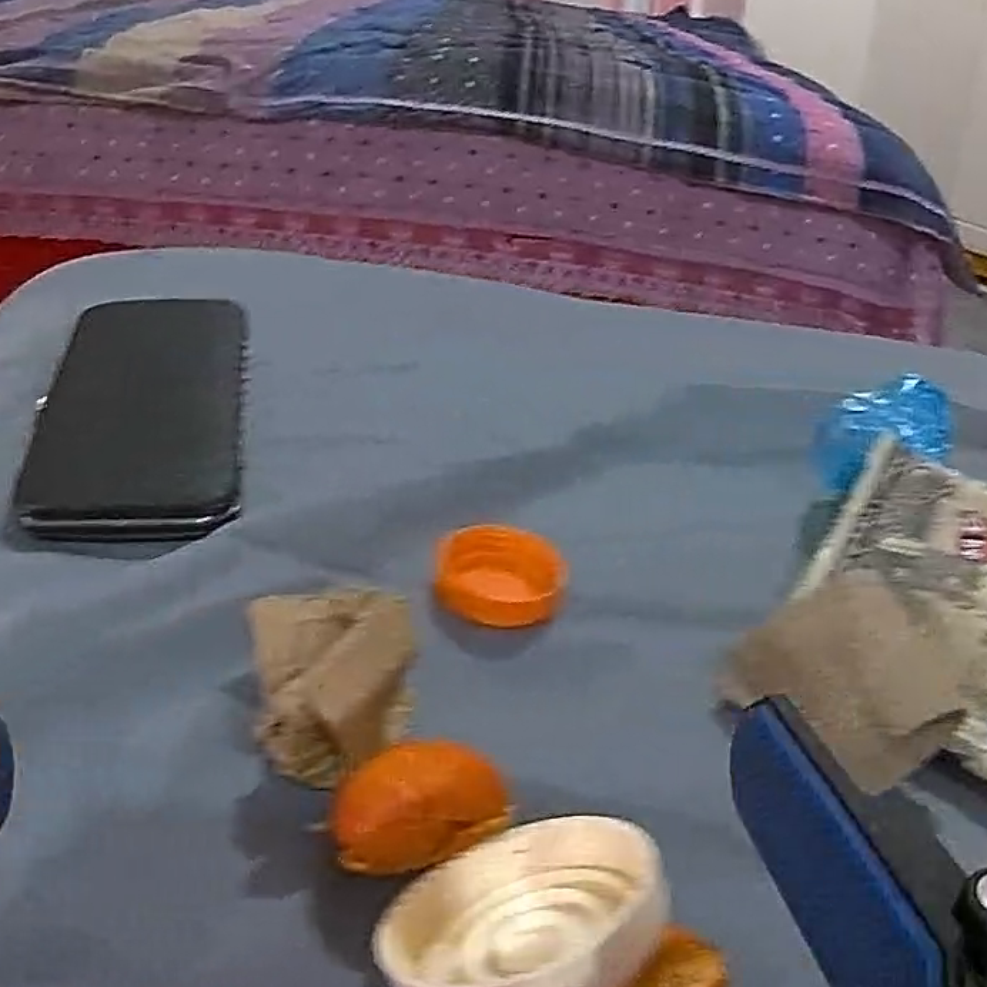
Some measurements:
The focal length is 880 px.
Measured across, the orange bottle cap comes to 4.3 cm.
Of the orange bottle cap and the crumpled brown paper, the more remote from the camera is the orange bottle cap.
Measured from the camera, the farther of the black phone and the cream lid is the black phone.
